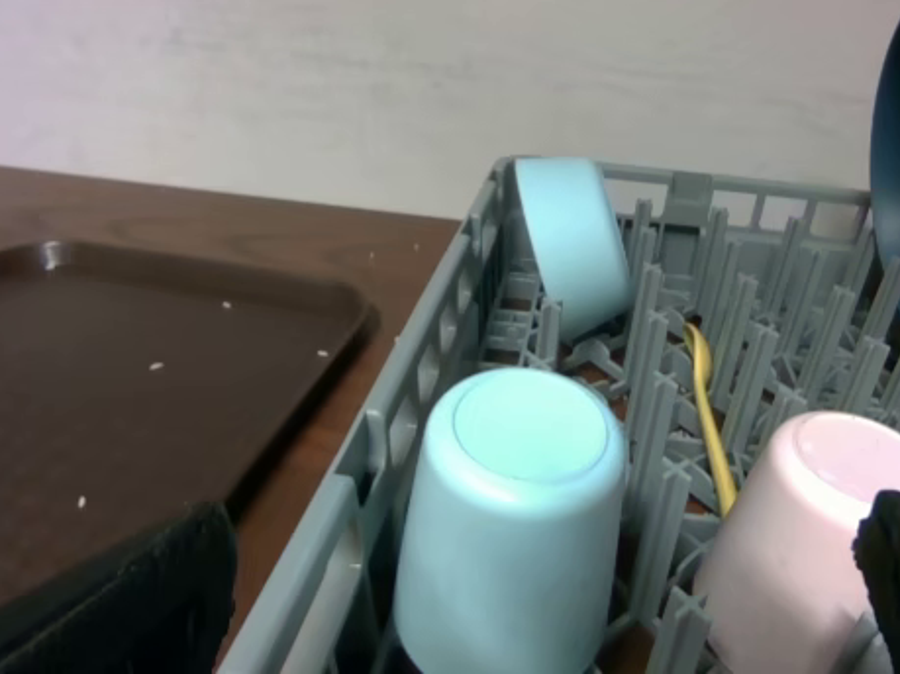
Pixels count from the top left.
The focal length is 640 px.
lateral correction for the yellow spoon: right
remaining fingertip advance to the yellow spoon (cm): 27
